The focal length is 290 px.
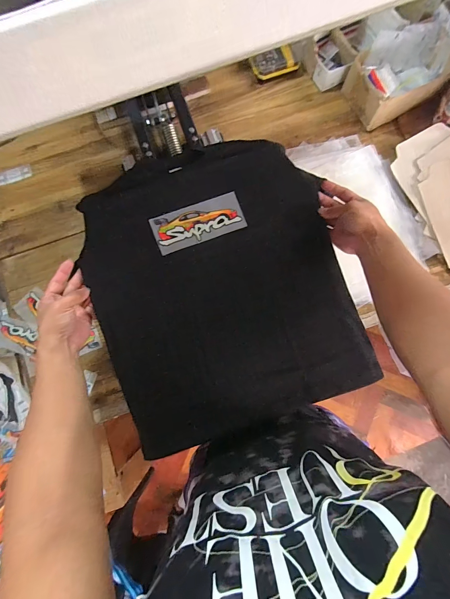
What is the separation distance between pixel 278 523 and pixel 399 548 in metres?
0.106

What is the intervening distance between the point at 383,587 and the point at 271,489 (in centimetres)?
14.9

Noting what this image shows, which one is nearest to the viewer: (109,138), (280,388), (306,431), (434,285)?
(434,285)

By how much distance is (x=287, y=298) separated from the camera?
0.515 metres

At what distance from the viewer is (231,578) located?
20.2cm

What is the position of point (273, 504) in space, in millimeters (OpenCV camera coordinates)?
(46, 198, 283)

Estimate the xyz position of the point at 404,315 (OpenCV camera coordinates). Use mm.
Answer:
(221, 20, 362)

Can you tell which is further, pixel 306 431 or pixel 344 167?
pixel 344 167

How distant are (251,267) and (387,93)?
18.83 inches

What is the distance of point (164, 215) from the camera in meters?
0.539

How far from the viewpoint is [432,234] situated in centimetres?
64.0

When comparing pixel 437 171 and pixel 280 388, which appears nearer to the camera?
pixel 280 388

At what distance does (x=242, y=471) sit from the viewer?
363 mm

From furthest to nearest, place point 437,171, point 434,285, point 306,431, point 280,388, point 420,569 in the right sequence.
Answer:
point 437,171 → point 280,388 → point 306,431 → point 434,285 → point 420,569

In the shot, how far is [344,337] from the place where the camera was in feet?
1.643

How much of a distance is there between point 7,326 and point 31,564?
53.8cm

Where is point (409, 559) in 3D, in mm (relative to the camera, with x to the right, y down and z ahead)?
(109, 154, 174)

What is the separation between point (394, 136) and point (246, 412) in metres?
0.721

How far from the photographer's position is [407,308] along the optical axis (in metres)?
0.363

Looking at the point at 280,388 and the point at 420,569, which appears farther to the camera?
the point at 280,388

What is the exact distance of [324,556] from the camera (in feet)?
0.682

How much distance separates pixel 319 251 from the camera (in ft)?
1.704

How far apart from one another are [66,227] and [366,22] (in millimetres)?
866
